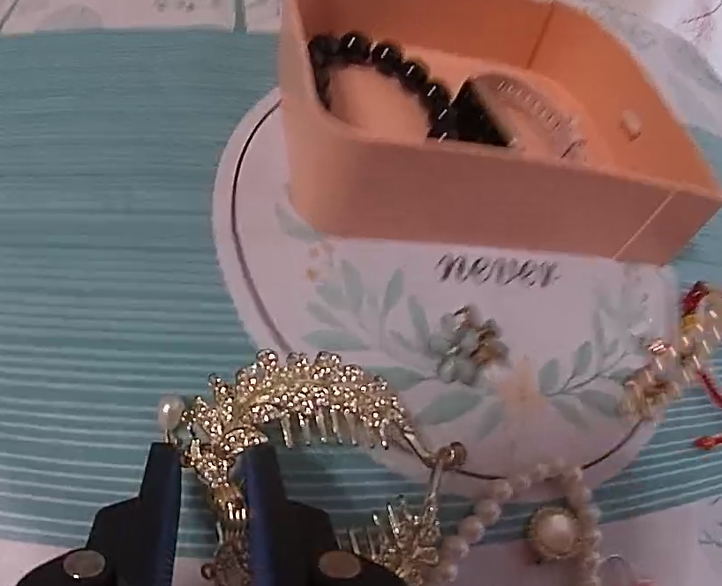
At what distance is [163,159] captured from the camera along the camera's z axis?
0.188 meters

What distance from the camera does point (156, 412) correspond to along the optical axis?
0.460ft

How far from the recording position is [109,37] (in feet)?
0.729

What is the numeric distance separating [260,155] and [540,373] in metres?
0.129

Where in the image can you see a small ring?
(621, 582)

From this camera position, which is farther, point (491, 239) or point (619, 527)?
point (491, 239)

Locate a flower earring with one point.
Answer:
(473, 346)

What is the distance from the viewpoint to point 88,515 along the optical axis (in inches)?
4.73

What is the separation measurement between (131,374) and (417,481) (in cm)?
8.9

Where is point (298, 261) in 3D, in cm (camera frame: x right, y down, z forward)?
(-2.0, -1.0, 17.9)

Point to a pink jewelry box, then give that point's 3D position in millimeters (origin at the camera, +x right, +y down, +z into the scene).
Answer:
(449,174), at (29, -37, 167)

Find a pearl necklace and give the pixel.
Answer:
[566,518]

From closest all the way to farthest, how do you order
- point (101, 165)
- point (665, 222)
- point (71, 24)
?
point (101, 165) < point (665, 222) < point (71, 24)

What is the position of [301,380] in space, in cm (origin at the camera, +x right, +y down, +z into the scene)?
(-1.6, 2.4, 14.7)

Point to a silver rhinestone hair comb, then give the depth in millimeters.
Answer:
[300, 401], 143 millimeters

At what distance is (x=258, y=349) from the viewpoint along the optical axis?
0.159 metres

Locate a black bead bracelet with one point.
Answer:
(402, 70)

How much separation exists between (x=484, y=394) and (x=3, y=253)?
0.542ft

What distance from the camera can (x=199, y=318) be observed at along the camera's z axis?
15.9 centimetres

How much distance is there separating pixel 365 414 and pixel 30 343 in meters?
0.102

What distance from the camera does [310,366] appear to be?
15.5cm

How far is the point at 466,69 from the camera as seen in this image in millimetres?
267

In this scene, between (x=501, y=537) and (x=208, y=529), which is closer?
(x=208, y=529)
